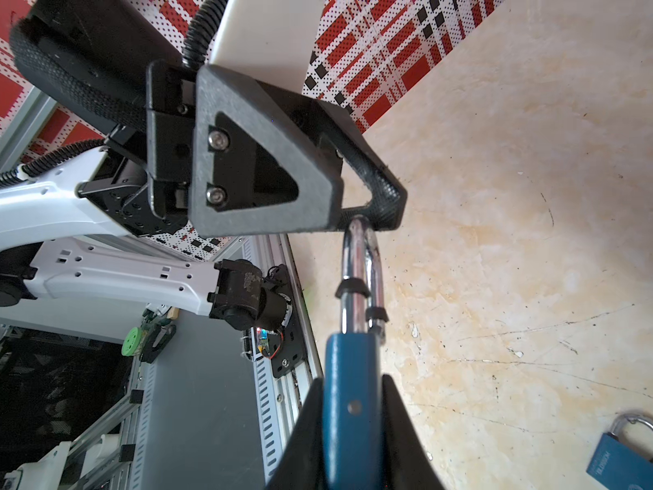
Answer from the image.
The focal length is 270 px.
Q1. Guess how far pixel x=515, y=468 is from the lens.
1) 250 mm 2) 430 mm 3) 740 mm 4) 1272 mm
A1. 1

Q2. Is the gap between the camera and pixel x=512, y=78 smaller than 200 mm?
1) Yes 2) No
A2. 2

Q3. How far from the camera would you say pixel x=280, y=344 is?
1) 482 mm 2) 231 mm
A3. 1

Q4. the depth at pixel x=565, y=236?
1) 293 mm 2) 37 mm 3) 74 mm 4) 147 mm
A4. 1

